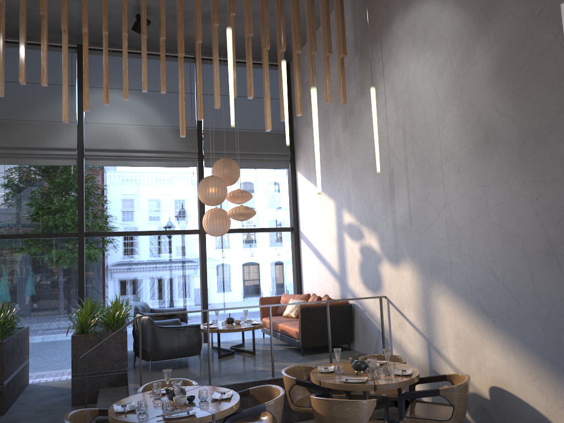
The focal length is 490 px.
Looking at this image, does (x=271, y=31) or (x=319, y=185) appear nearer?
(x=319, y=185)

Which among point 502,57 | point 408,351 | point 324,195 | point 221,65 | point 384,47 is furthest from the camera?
point 221,65

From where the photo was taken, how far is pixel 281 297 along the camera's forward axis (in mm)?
9050

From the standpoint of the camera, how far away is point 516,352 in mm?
4333

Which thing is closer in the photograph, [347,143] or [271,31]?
[347,143]

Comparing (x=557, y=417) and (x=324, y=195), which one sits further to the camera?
(x=324, y=195)

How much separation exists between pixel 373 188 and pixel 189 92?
14.2ft

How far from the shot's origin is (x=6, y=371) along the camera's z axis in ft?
20.4

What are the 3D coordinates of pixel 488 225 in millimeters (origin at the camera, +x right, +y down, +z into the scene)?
(1966, 133, 4642)

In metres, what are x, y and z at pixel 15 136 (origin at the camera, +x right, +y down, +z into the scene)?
(-4.43, -1.25, 8.11)

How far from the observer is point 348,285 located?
7.48 m

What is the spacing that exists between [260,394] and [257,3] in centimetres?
574

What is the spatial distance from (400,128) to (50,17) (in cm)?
570

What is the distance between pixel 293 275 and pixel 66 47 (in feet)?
18.5

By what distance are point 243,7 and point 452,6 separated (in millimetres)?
3650

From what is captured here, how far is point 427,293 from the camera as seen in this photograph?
557cm

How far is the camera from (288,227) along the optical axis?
952 centimetres

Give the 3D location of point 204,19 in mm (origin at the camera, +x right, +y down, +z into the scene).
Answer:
(-1262, -3129, 7963)

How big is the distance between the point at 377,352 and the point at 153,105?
5.78 meters

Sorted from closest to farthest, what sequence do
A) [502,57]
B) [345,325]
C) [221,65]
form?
[502,57] < [345,325] < [221,65]

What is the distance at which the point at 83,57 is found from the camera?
5935mm

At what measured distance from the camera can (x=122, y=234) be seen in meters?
8.53

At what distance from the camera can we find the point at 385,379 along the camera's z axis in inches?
182
